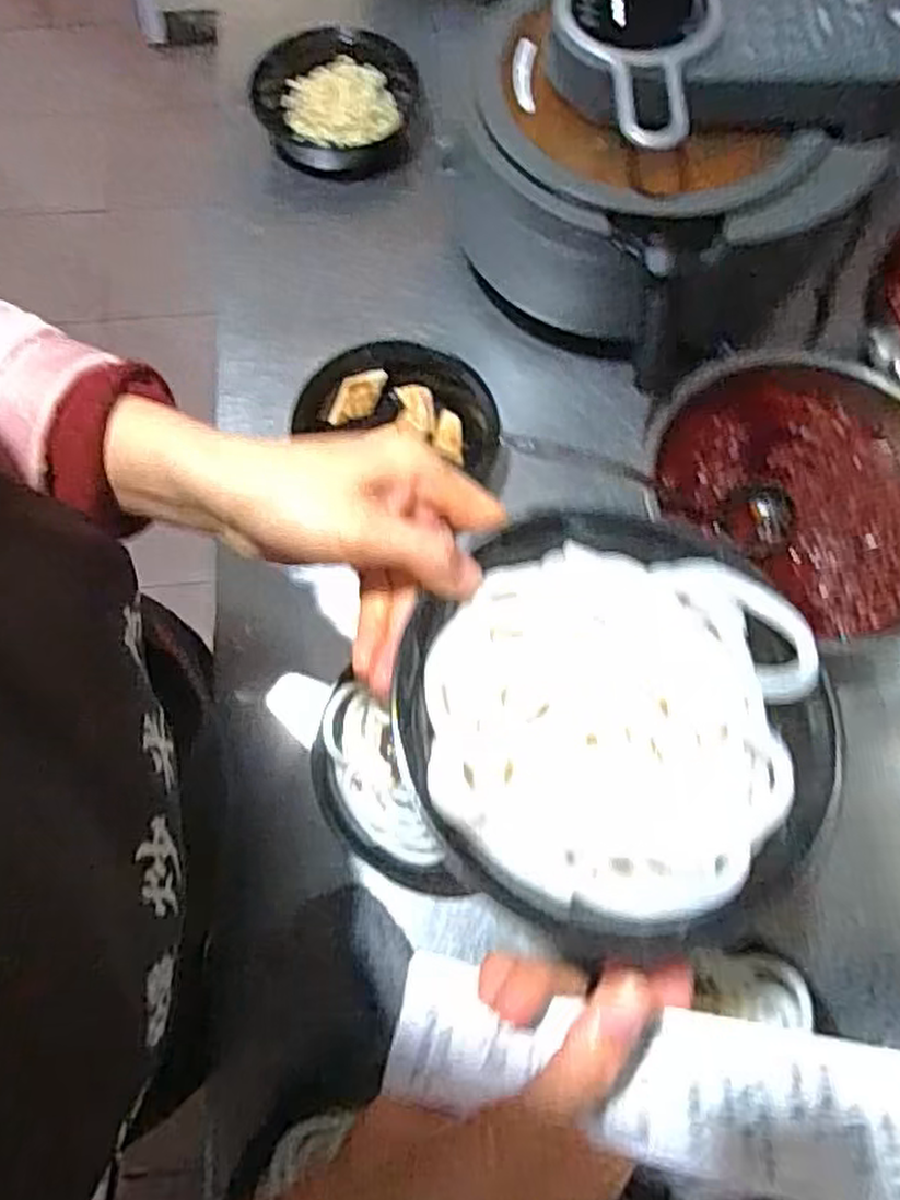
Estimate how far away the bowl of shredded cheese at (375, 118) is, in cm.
81.3
